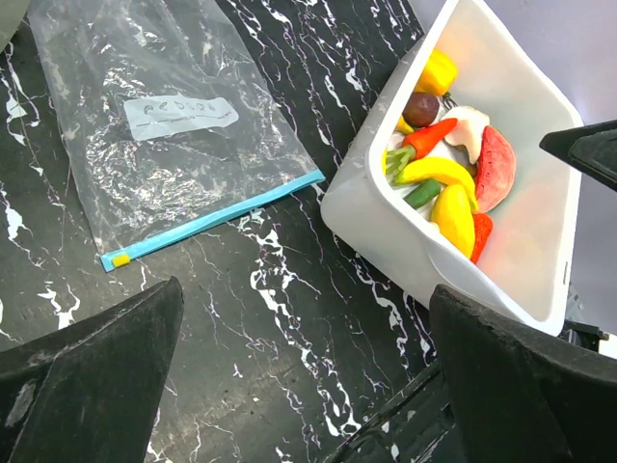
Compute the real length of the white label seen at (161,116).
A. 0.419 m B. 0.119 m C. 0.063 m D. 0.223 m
B
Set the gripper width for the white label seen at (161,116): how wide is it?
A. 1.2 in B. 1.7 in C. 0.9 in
B
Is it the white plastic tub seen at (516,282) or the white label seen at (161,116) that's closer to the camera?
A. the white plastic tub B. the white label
B
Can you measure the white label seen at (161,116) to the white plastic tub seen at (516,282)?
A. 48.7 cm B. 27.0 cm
A
